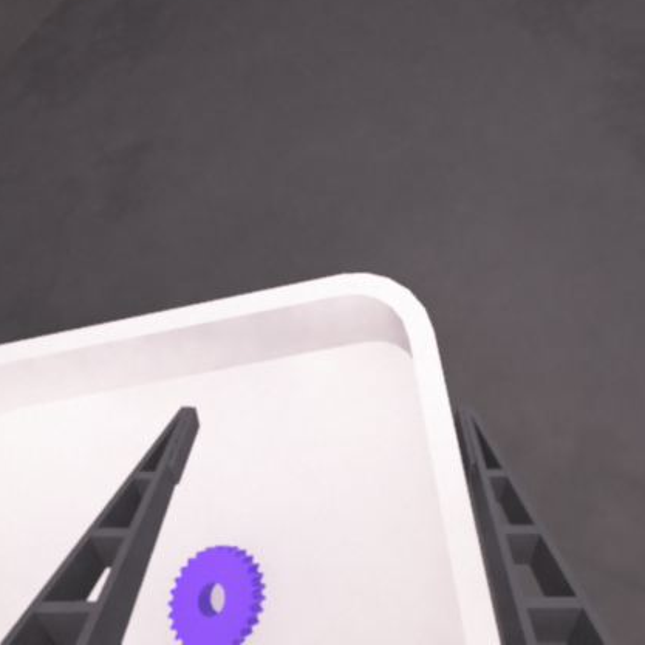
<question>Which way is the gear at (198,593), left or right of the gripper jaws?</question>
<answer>Left</answer>
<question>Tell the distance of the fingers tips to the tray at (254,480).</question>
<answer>~58 millimetres</answer>
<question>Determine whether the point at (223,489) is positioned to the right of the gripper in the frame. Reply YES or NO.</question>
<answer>NO</answer>
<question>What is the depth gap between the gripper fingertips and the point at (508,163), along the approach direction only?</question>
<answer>~123 millimetres</answer>
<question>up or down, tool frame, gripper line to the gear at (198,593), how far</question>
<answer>Down by 59 millimetres</answer>
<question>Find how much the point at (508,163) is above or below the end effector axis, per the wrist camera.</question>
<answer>Up by 40 millimetres</answer>
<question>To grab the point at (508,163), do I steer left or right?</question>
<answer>Right</answer>
